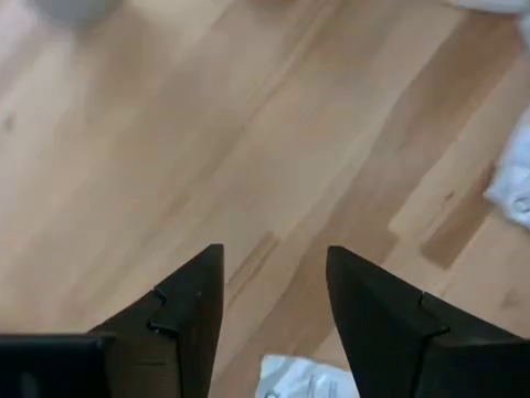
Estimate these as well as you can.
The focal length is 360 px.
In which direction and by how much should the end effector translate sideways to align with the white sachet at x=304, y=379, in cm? 2.3 cm to the right.
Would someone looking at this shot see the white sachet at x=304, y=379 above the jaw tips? No.
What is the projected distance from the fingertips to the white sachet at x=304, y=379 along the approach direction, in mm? 69 mm.
